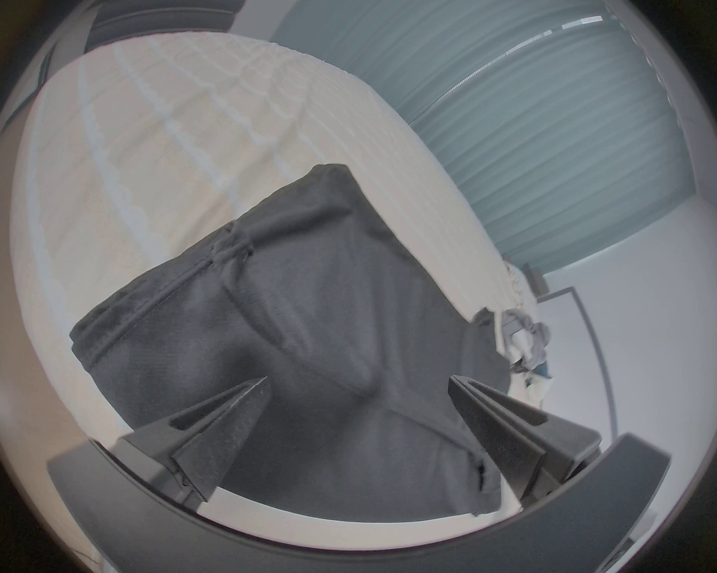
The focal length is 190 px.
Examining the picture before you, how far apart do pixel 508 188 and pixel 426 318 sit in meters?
1.558

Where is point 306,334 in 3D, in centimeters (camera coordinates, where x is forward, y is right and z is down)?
(13.2, -3.6, 3.4)

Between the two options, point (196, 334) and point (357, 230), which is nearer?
point (196, 334)

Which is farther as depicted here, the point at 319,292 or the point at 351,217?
the point at 351,217

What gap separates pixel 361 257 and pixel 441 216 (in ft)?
1.215

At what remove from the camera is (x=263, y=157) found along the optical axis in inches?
6.42

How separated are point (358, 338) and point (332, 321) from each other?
2.9cm

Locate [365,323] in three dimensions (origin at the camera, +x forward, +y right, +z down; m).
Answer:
(0.174, 0.007, 0.033)

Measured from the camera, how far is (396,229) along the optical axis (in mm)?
279

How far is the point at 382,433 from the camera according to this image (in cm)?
14.5

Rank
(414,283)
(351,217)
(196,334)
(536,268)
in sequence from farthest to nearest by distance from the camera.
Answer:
(536,268)
(414,283)
(351,217)
(196,334)

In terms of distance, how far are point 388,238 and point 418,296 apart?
0.276 feet

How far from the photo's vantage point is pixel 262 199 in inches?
5.99

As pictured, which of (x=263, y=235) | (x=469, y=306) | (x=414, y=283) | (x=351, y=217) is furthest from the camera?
(x=469, y=306)

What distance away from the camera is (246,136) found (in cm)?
15.9

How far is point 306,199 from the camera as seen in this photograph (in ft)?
0.534

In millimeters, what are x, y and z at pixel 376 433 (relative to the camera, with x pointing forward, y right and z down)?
(142, 16, 125)

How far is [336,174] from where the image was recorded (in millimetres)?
186

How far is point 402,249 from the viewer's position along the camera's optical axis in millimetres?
256

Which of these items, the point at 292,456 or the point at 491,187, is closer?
the point at 292,456

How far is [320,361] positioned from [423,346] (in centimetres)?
14.0

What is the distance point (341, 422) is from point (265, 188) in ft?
0.683

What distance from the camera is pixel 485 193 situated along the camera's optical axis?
1235mm
